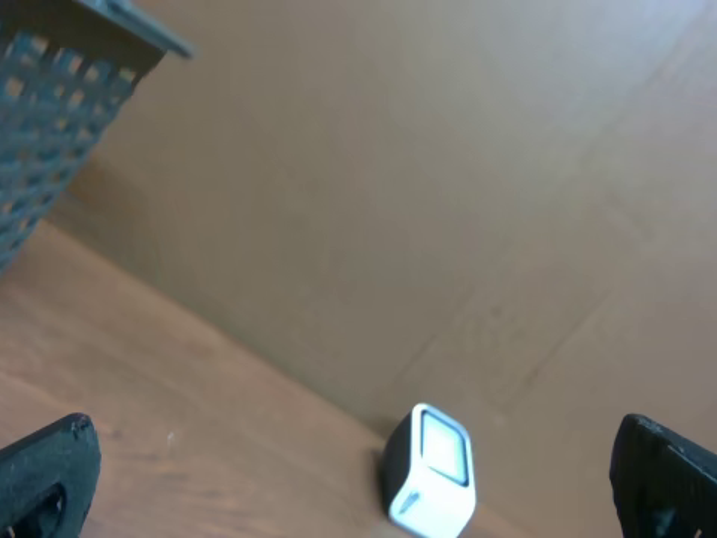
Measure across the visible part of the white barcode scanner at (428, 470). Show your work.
Physical size ≈ 10.5 cm
Opposite edges: (381, 470), (472, 470)
Size in pixels = 472 - 381 = 91 px
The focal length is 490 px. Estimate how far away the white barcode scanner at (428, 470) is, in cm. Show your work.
Distance = focal length * physical size / size in pixels = 490 * 10.5 / 91 = 56.5 cm
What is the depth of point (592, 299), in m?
0.634
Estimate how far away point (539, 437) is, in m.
0.676
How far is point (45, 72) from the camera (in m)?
0.266
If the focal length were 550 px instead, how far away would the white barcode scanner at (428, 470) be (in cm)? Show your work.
Distance = focal length * physical size / size in pixels = 550 * 10.5 / 91 = 63.5 cm
